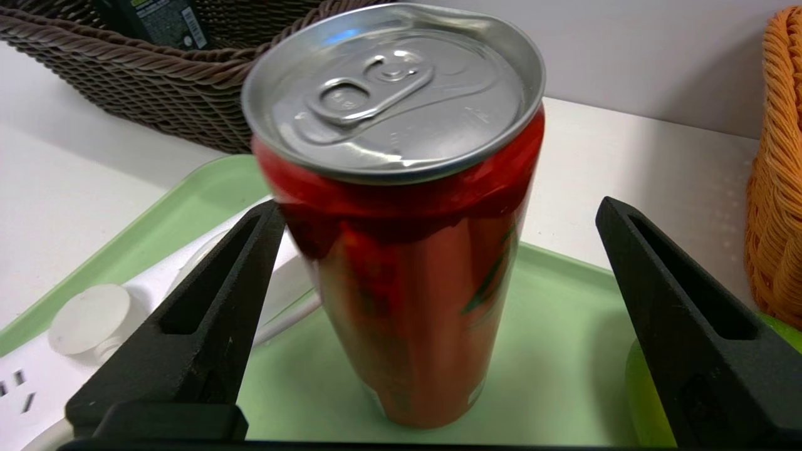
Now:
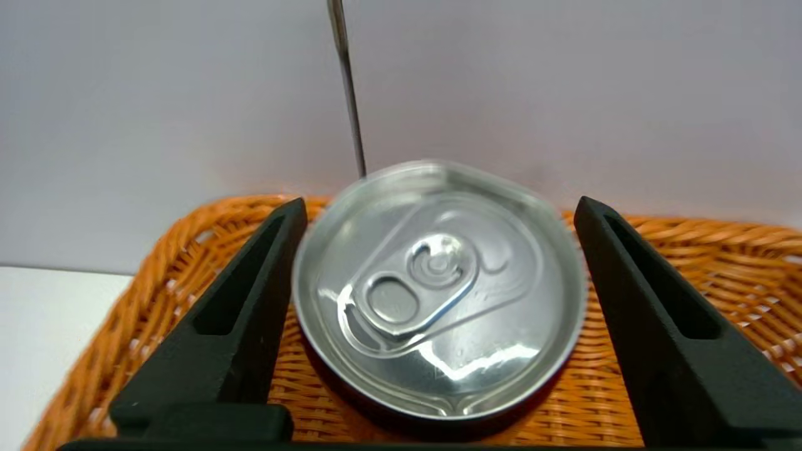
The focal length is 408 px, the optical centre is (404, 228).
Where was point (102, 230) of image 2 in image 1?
[600, 45]
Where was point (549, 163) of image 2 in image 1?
out of view
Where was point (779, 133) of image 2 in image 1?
out of view
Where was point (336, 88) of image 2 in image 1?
out of view
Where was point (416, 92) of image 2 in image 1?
out of view
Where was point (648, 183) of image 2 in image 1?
out of view
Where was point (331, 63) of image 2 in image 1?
out of view
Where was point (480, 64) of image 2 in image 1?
out of view
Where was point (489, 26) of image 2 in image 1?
out of view
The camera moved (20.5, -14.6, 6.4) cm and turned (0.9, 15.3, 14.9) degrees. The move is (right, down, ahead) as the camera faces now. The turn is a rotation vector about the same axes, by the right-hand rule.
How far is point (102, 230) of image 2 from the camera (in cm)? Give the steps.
In image 1: (600, 45)
Lens distortion: small
Corrected for the turn = (600, 45) rotated by (-0.9, -15.3, -14.9) degrees = (432, 38)
Disparity in x = 432 - 102 = 330 px
Pixels from centre = 432 - 404 = 28 px
Depth = (focal length × move right - pixels from centre × move ahead) / disparity = (408 × 20.5 - 28 × 6.4) / 330 = (8364 - 179.2) / 330 = 8184.8 / 330 = 24.8 cm
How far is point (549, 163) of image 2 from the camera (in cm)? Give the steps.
In image 1: out of view, so can't triangulate
Depth by eye ≈ 16.8 cm
